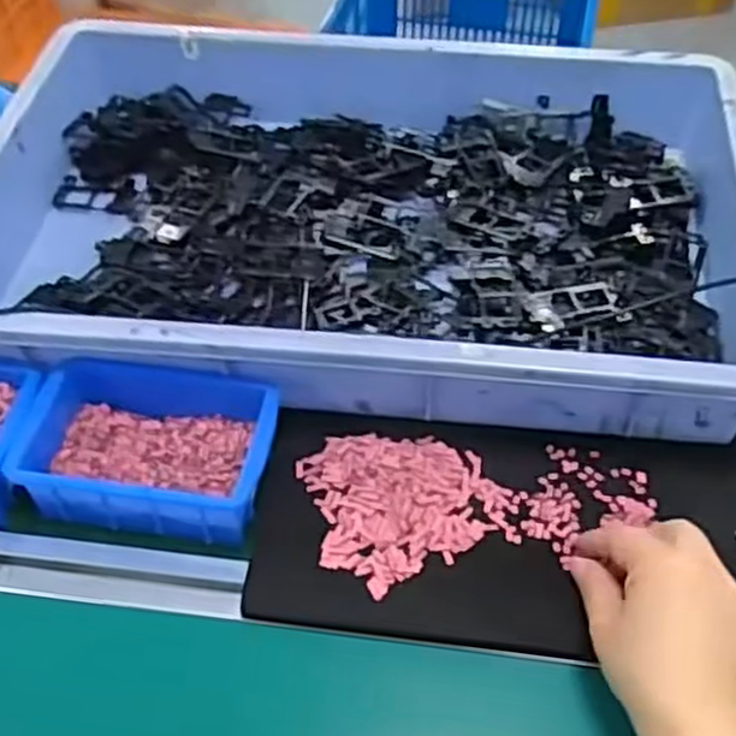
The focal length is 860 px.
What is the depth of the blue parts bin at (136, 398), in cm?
53.8
